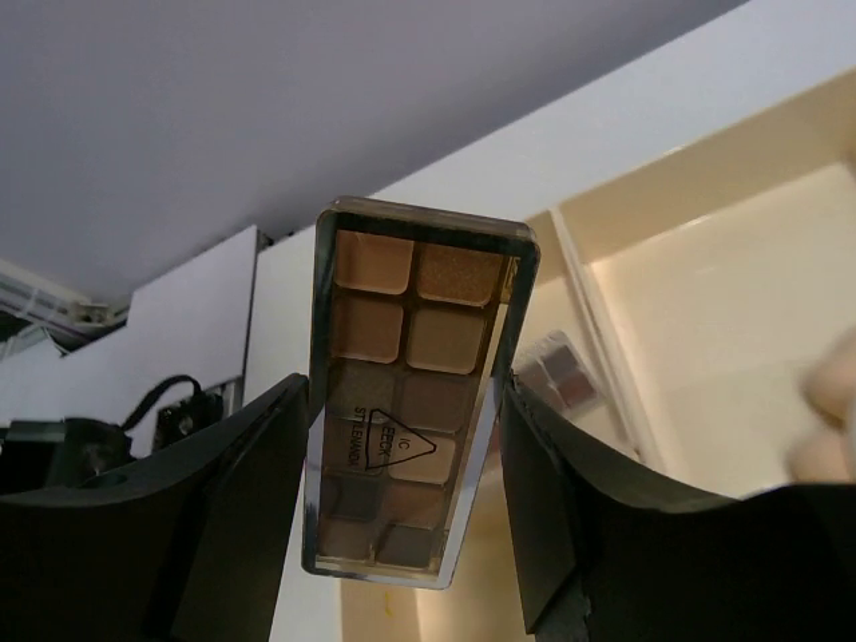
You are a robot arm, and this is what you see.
> Grasp planning: width of the square compact? Answer in inches. Number only.
2.0
> what depth is the square compact at
Answer in inches. Number only.
5.0
